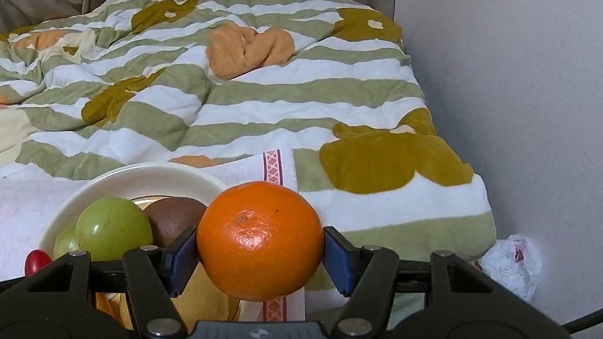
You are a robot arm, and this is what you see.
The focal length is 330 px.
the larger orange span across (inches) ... 1.9
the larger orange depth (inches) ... 4.5
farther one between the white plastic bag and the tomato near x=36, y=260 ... white plastic bag
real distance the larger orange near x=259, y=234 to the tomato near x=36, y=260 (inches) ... 8.0
